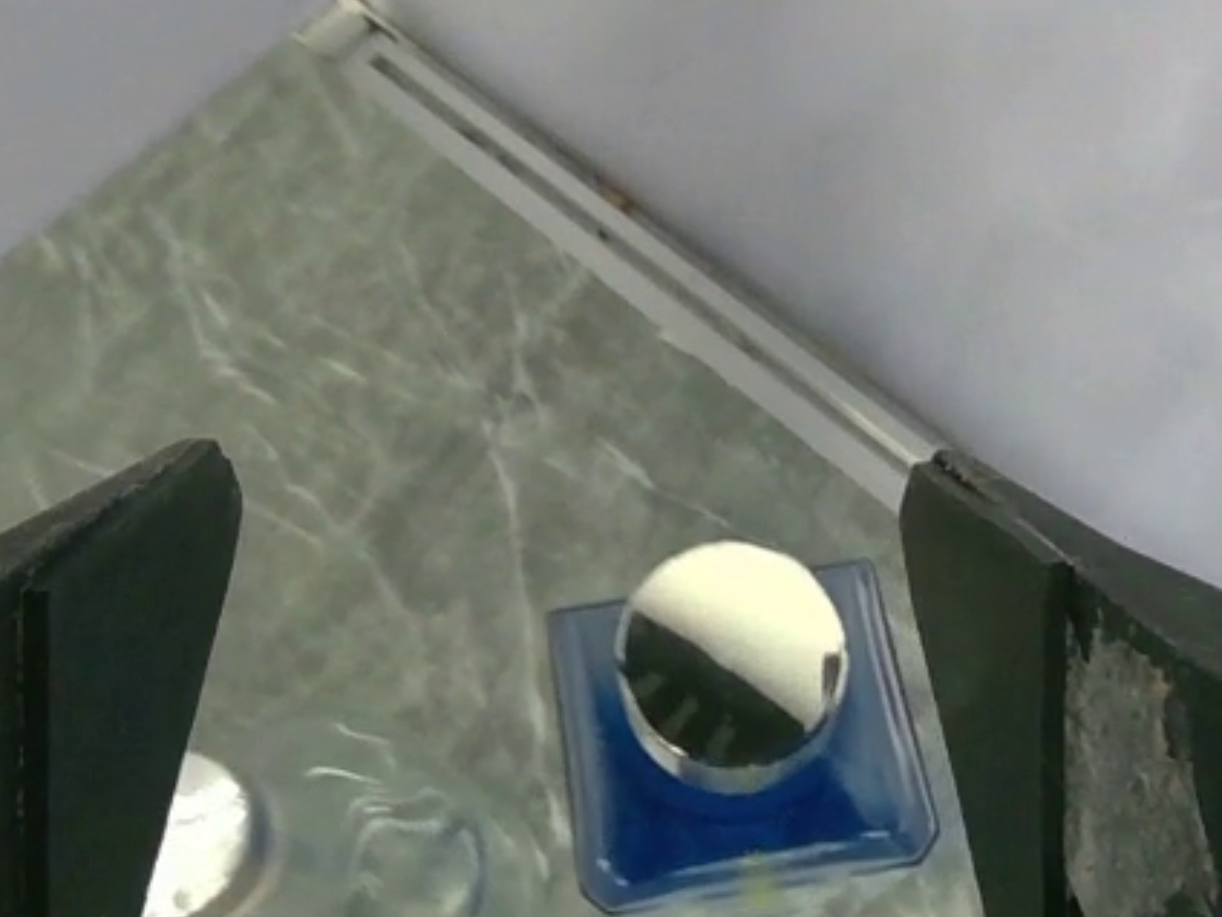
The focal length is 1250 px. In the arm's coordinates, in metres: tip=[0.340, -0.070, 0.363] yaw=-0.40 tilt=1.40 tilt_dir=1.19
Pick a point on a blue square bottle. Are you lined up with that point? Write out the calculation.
Blue square bottle: pixel (750, 808)
Going straight down, the gripper lands at: (622, 653)
Offset right in the image ≈ 0.020 m
Offset up in the image ≈ -0.025 m
Image right, in the arm's axes = (cos(yaw), sin(yaw)) = (cos(-0.40), sin(-0.40)) = (0.921, -0.389)
Image up, in the arm's axes = (-sin(yaw), cos(yaw)) = (0.389, 0.921)
Move = offset right · image right + offset up · image up = 0.020 · (0.921, -0.389) + (-0.025) · (0.389, 0.921) = (0.009, -0.031) m
Goal = tip + move = (0.340, -0.070) + (0.009, -0.031) = (0.349, -0.101) m
Length of the move = √(0.009² + (-0.031)²) = 0.032 m
Lined up (within 0.02 m)? 0.032 ≥ 0.02, so no
